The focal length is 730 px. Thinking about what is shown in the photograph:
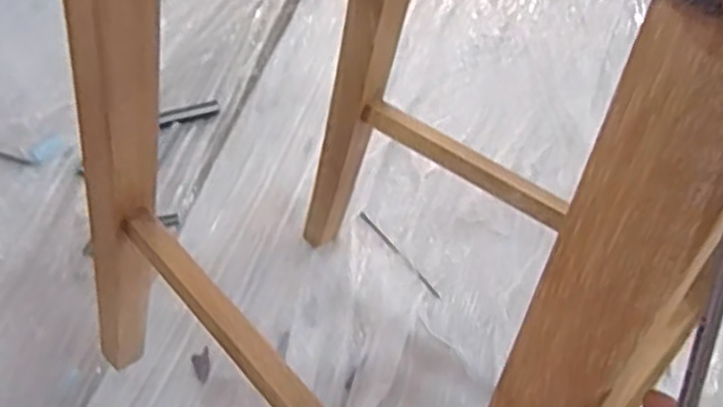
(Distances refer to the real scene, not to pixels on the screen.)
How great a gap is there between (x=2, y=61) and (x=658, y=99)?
1171 millimetres

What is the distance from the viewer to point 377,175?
0.998 meters

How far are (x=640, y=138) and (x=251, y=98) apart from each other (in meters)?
0.920

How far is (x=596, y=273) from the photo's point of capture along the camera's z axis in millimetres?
234

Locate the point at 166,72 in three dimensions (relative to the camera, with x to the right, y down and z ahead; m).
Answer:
(-0.280, -0.190, 1.106)

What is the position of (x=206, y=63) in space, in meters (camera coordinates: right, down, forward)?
(-0.226, -0.206, 1.115)

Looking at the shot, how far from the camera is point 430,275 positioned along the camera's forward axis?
911 millimetres

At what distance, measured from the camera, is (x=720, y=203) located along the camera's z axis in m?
0.193

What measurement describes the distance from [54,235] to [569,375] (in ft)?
2.807

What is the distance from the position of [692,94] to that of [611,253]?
0.199 ft

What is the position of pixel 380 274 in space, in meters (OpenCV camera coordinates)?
(0.024, 0.089, 0.907)

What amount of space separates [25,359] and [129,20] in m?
0.564

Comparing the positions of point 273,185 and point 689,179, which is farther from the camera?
point 273,185

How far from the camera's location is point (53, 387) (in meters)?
0.876

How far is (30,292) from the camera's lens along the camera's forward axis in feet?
3.100

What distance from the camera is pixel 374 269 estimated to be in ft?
3.000

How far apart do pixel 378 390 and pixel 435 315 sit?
11.6 centimetres

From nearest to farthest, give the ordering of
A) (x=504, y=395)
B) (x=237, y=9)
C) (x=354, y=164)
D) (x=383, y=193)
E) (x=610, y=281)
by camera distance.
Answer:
(x=610, y=281) < (x=504, y=395) < (x=354, y=164) < (x=383, y=193) < (x=237, y=9)

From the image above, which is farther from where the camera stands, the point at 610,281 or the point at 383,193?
the point at 383,193

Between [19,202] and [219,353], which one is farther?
[19,202]

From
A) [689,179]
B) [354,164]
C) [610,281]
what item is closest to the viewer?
[689,179]

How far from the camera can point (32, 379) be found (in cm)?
88.3

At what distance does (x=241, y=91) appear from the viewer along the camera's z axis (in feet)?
3.574
